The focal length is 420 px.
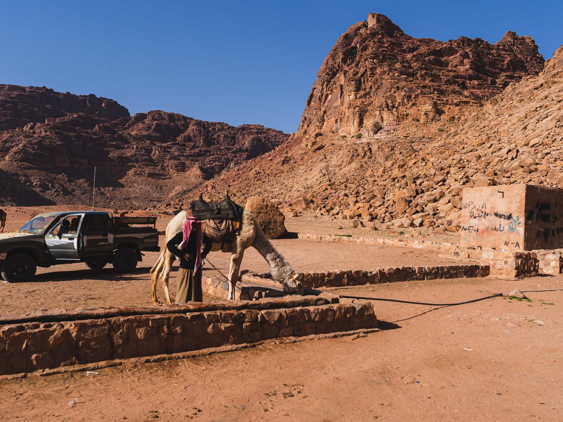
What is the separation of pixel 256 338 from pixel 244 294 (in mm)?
1976

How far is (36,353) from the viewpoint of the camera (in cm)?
427

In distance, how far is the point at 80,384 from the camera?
4.15 metres

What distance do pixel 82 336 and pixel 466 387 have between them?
4.11m

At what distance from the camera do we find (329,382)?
176 inches

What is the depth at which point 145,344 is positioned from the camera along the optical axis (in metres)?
4.79

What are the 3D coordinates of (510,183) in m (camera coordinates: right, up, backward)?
(13.41, 1.64, -24.43)

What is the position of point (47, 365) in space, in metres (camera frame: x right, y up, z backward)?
(-2.38, -1.58, -4.32)

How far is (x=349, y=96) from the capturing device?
72214 millimetres

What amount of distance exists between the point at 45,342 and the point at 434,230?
21932mm

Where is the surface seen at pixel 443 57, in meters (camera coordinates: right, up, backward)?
(29.89, 28.34, -77.08)

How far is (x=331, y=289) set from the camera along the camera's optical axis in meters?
9.20

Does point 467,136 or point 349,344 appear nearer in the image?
point 349,344

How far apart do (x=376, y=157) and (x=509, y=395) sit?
52.1m

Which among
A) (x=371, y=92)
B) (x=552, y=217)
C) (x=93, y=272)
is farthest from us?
(x=371, y=92)

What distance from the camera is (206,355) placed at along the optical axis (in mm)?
5041

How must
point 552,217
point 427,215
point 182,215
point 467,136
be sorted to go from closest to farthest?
point 182,215 < point 552,217 < point 427,215 < point 467,136

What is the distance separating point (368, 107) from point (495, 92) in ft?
69.5

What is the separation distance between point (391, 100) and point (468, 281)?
58.5m

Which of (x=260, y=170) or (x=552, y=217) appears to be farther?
(x=260, y=170)

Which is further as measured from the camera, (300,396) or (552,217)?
(552,217)

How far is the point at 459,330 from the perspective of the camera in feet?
21.2

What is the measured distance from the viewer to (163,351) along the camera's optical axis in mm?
4907
